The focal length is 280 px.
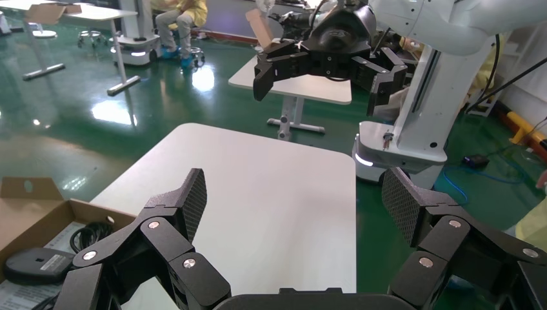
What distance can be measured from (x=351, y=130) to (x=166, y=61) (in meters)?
2.79

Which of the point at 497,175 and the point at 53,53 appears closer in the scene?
the point at 497,175

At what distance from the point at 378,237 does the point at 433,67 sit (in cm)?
101.5

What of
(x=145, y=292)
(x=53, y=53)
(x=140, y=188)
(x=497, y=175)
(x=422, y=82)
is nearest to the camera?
(x=145, y=292)

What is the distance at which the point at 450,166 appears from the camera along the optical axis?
2.42m

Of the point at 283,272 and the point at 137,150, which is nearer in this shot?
the point at 283,272

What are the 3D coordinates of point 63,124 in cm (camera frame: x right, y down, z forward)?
(-173.3, -27.5, 228.7)

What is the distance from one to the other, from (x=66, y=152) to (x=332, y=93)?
188.4 cm

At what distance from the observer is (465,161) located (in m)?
2.45

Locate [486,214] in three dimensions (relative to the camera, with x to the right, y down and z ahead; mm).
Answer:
(1477, 388, 1939)

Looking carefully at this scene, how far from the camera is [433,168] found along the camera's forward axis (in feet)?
5.85

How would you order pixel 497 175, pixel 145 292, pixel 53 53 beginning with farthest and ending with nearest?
pixel 53 53, pixel 497 175, pixel 145 292

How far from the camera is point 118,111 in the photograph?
8.347ft

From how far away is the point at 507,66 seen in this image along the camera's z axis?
3.32 meters

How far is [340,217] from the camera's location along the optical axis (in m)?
0.66

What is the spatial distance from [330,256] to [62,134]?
7.955ft

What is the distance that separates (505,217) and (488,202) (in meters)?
0.15

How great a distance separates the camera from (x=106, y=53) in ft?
12.97

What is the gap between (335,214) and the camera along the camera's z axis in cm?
67.1

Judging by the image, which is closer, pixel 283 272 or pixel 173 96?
pixel 283 272

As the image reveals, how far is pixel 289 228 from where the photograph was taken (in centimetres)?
62.0

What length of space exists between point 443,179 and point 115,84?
3.36 m

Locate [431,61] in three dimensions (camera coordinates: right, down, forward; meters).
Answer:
(0.845, -0.524, 1.500)
